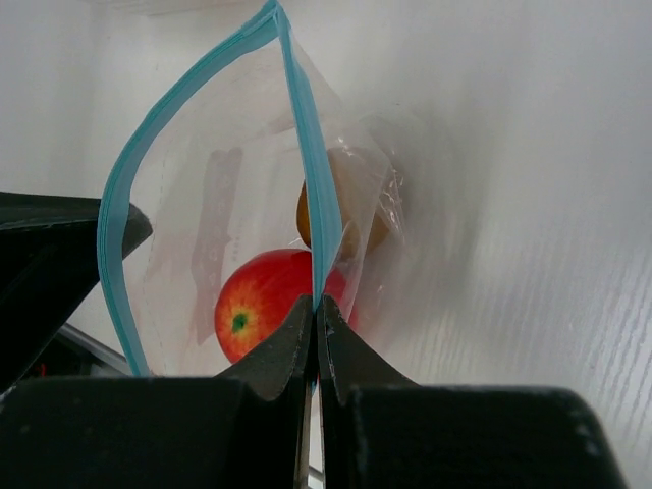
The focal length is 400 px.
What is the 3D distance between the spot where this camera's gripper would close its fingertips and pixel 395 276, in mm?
114

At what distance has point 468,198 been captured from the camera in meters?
0.232

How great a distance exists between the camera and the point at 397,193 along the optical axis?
0.252 metres

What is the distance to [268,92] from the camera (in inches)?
11.76

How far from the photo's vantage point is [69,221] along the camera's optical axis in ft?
0.439

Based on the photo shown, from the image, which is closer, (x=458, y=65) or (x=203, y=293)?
(x=458, y=65)

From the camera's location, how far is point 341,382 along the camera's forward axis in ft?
0.239

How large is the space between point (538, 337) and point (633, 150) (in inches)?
4.15

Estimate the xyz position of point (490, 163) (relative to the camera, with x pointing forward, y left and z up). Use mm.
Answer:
(227, -94, 48)

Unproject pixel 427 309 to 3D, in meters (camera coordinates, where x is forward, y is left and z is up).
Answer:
(0.243, -0.062, -0.037)

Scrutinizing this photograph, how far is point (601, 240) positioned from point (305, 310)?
167mm

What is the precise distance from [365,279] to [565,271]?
0.114m

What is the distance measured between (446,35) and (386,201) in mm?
106

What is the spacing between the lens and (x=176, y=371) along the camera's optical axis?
0.981ft

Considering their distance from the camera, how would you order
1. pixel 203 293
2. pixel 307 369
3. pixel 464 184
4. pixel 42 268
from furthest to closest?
pixel 203 293 → pixel 464 184 → pixel 42 268 → pixel 307 369

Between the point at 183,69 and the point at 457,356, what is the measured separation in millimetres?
318

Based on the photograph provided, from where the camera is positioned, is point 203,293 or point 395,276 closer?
point 395,276

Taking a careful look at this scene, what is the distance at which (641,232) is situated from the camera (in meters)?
0.193

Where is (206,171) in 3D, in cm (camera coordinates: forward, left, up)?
(32.1, 9.6, 6.1)

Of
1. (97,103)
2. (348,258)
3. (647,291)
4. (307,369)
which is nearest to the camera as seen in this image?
(307,369)

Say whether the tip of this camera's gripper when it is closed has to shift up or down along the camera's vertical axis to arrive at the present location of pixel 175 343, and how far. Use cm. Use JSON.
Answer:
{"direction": "down", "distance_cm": 5.3}

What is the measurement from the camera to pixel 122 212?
14.9 centimetres

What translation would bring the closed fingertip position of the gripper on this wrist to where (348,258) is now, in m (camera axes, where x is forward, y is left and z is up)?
(0.113, -0.019, 0.013)

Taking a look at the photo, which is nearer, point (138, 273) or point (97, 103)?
point (138, 273)

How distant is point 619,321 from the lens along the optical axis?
196 mm

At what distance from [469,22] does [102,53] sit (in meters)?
0.364

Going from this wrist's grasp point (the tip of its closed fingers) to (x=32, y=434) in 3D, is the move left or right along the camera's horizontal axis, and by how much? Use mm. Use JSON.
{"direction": "left", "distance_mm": 19}
